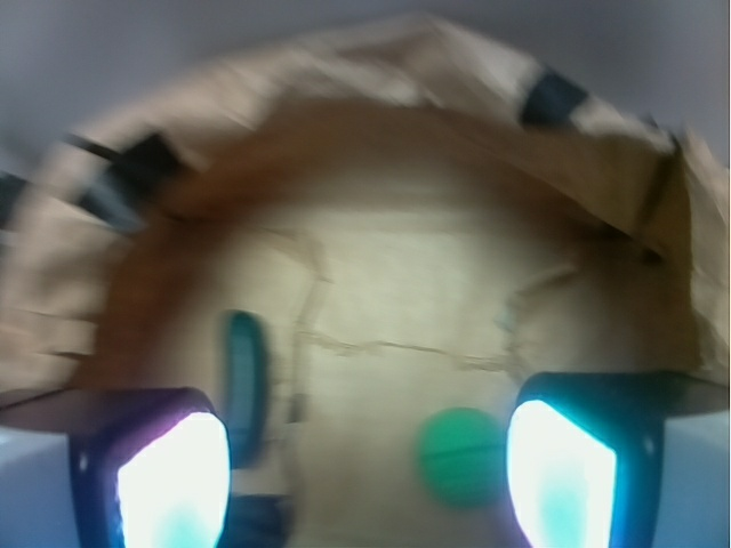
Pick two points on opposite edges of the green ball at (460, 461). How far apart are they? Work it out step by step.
Real size: about 3.9 cm
Edges: (460, 408), (460, 507)
Size in the image = 507 - 408 = 99 px
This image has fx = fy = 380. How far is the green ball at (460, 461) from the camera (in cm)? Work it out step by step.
Depth = focal length * real size / size in the image = 380 * 3.9 / 99 = 15.0 cm
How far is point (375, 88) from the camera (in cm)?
12.9
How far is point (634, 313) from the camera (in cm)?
16.9
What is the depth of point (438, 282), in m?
0.192
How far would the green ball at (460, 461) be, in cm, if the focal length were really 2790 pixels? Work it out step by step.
Depth = focal length * real size / size in the image = 2790 * 3.9 / 99 = 109.9 cm
